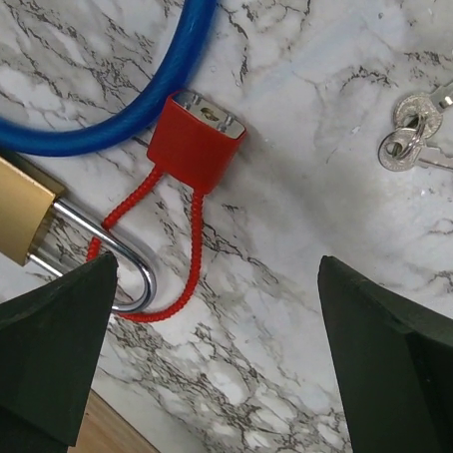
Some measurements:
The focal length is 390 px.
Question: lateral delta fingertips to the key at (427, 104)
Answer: About 3.2 inches right.

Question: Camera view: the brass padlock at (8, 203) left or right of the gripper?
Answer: For the brass padlock at (8, 203), it's left.

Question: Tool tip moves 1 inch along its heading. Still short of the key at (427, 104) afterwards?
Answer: yes

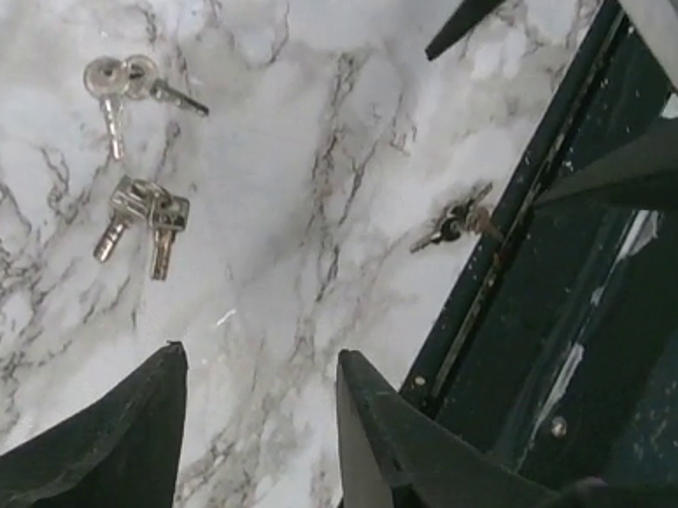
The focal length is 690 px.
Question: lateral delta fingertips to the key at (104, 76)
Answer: About 3.1 inches left.

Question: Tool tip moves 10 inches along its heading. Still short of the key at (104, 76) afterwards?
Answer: no

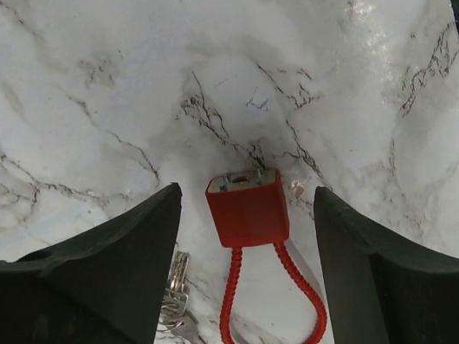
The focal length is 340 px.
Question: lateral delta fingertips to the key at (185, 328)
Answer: About 1.6 inches left.

